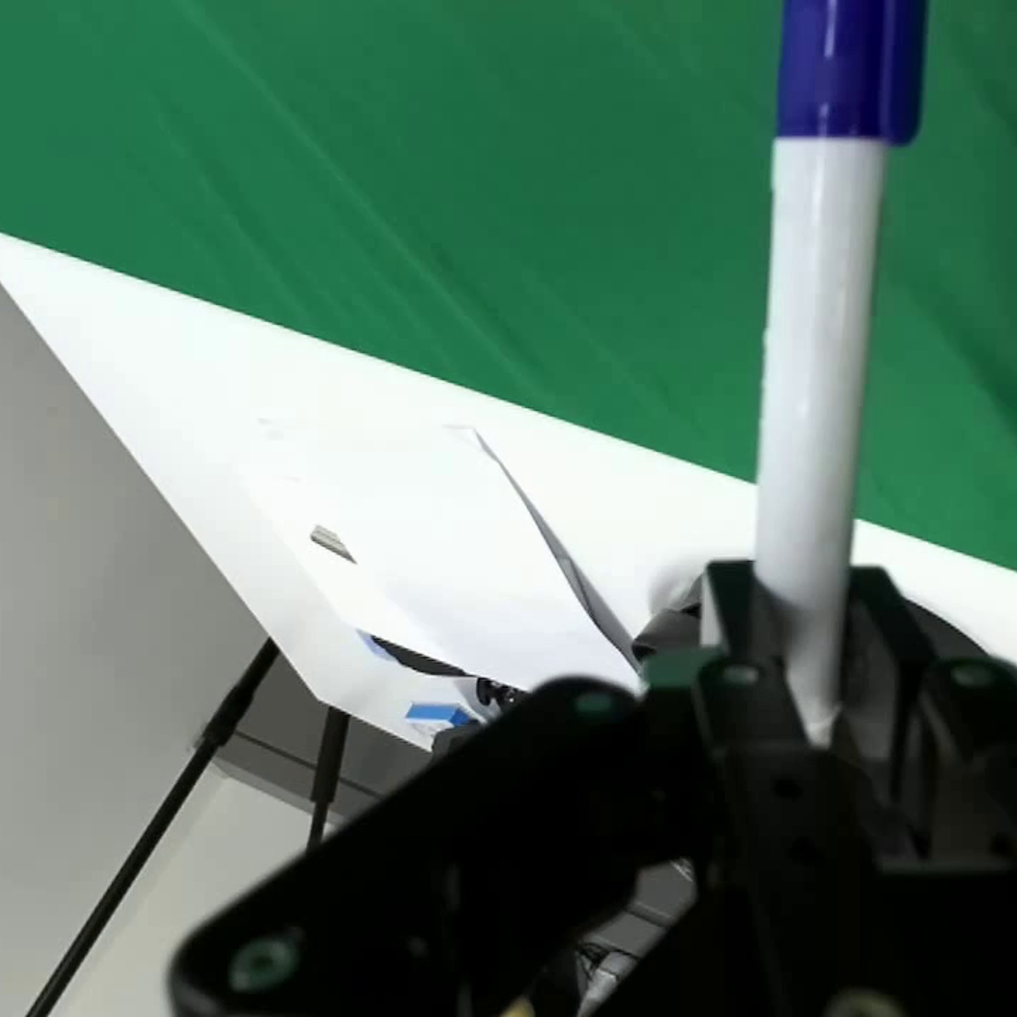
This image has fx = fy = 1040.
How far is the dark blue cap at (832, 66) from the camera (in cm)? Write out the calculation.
True span ≈ 1.8 cm
Edges: (781, 63), (921, 73)
Span in the image = √((921 - 781)² + (73 - 63)²) = 140 px
Distance from the camera = focal length × true span / span in the image = 1040 × 1.8 / 140 = 13.4 cm
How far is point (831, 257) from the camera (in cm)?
13.7
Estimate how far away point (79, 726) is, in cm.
159.9
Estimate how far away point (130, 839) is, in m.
1.73
